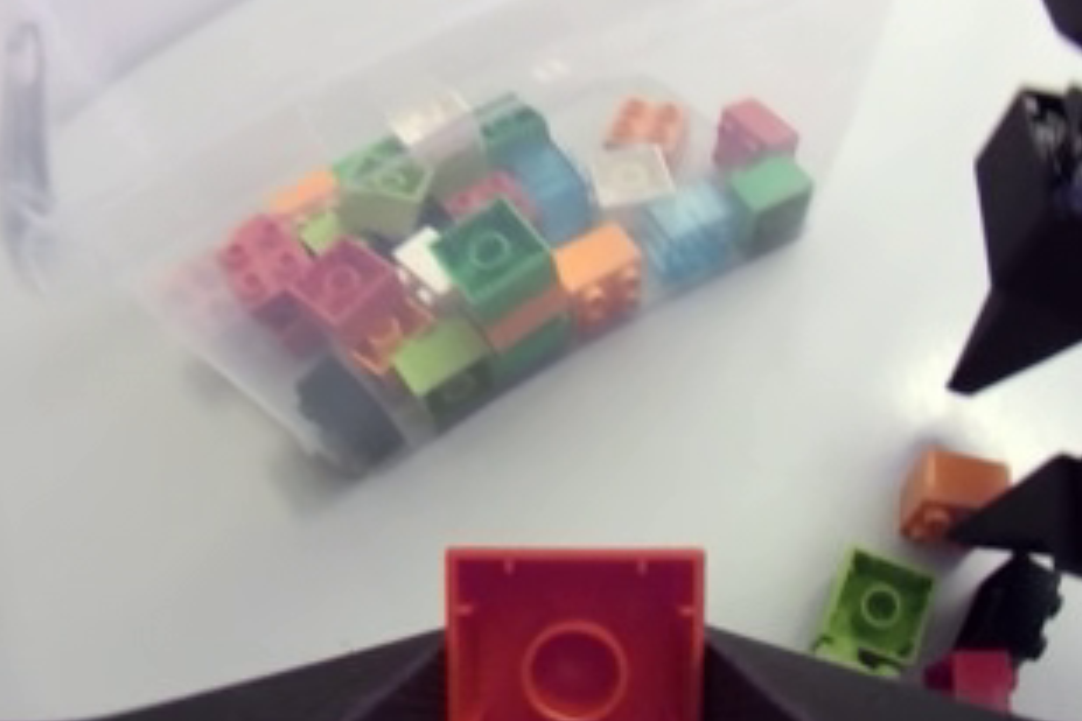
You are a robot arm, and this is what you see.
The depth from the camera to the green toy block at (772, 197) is 11.5 inches.
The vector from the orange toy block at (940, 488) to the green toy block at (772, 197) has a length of 5.1 inches.
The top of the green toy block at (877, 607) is 0.8 inches above the table.
